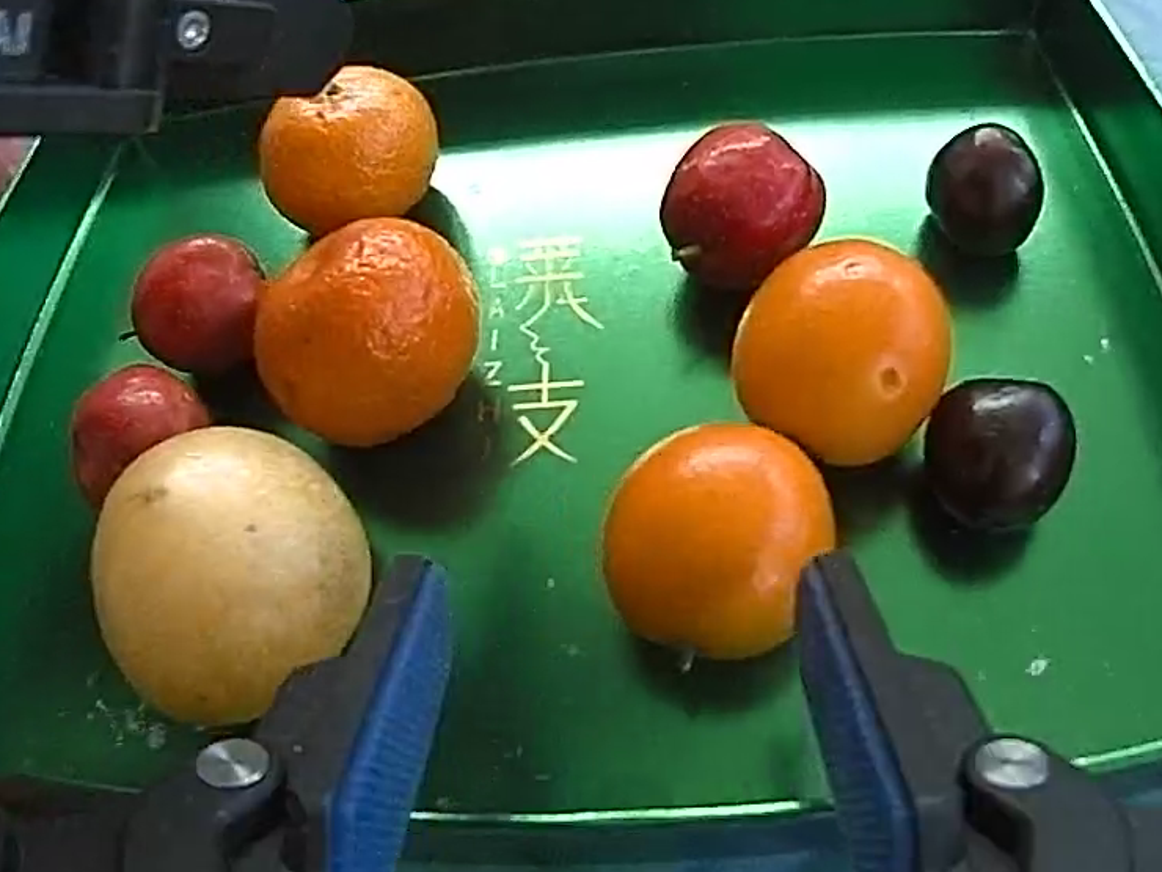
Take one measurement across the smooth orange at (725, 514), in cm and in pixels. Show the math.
Actual size ≈ 3.7 cm
Opposite edges: (662, 644), (767, 431)
Size in the image = sqrt((767 - 662)^2 + (644 - 431)^2) = 237 px
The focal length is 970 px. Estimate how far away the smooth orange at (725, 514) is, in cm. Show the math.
Distance from the camera = focal length * actual size / size in the image = 970 * 3.7 / 237 = 15.1 cm
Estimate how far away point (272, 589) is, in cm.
14.0
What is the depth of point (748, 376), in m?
0.172
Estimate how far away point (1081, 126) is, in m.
0.233
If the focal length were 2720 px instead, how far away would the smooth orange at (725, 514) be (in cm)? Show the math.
Distance from the camera = focal length * actual size / size in the image = 2720 * 3.7 / 237 = 42.5 cm
